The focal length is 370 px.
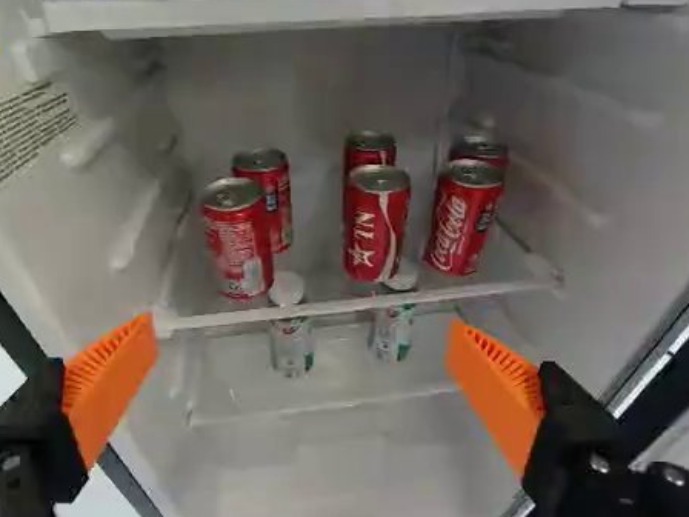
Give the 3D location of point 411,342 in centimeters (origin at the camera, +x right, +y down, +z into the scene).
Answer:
(8.9, 11.4, 51.9)

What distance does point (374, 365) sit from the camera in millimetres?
496

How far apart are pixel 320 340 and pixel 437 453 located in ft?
0.886

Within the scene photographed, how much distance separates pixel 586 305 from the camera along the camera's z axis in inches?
14.07

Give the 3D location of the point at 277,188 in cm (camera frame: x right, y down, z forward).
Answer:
(-6.7, -6.9, 35.5)

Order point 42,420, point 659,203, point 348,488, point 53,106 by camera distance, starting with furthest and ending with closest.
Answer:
point 348,488
point 659,203
point 53,106
point 42,420

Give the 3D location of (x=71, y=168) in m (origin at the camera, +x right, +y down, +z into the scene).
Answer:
(-0.172, -0.056, 0.211)

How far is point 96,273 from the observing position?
23.4 cm

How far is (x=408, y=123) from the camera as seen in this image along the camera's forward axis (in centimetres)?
52.4

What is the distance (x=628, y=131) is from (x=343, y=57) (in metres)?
0.310

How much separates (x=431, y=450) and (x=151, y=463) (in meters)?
0.437

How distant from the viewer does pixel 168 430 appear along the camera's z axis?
1.162 ft

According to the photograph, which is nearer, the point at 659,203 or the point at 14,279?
the point at 14,279

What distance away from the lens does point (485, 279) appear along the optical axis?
0.405 m

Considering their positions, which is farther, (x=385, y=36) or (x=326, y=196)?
(x=326, y=196)

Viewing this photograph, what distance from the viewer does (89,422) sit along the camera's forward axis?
0.117 metres

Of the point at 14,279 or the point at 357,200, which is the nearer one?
the point at 14,279

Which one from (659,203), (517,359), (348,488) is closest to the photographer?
(517,359)

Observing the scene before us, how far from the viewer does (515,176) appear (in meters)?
0.422

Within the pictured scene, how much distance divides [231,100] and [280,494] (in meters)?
0.556

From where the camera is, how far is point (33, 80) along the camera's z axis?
0.175 m

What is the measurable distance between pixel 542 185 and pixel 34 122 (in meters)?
0.419

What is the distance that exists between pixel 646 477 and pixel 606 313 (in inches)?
10.32
